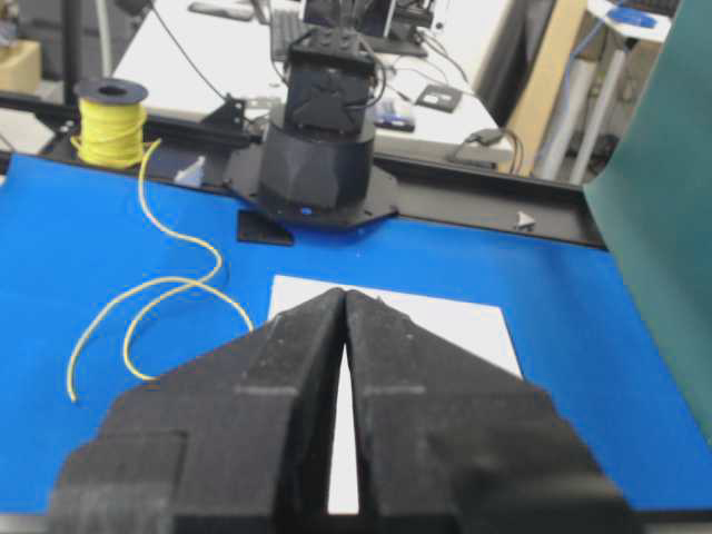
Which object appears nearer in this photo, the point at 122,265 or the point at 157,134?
the point at 122,265

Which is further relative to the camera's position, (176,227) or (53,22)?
(53,22)

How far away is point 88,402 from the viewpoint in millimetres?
509

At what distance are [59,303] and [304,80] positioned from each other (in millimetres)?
295

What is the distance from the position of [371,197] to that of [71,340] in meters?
0.39

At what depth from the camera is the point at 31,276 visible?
2.043 ft

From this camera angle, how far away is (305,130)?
72.3 cm

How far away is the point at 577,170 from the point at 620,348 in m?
2.15

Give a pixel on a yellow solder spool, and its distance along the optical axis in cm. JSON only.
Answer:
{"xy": [109, 124], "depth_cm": 79.4}

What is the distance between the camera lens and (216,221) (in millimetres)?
758

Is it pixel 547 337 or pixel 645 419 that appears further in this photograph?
pixel 547 337

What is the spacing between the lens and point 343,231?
2.587 ft

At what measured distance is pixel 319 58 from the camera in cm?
66.0

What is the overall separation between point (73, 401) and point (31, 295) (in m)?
0.14

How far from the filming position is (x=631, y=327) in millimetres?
720

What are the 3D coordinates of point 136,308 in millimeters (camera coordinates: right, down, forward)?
(-181, 26, 607)

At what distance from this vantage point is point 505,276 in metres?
0.77

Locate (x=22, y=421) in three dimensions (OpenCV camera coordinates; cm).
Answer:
(-22.0, 9.6, 48.4)
